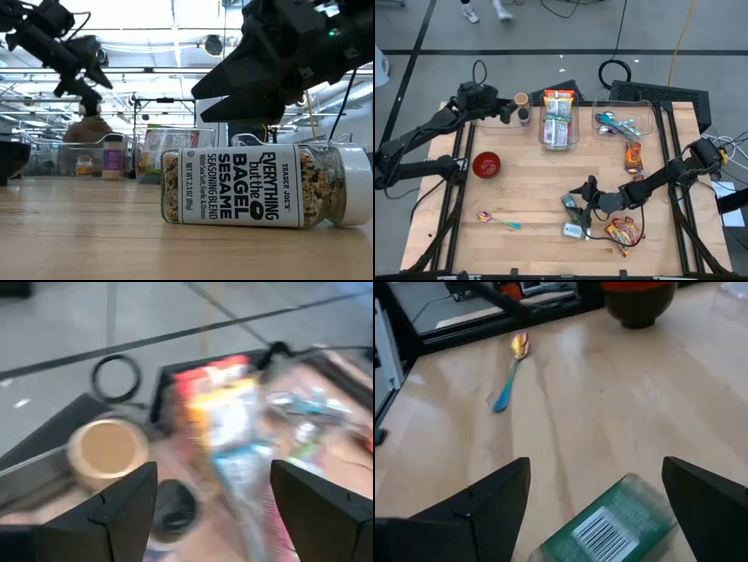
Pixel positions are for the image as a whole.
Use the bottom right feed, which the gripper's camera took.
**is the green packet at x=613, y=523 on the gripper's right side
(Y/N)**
Y

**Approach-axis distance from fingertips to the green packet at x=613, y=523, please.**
Roughly 1.5 cm.

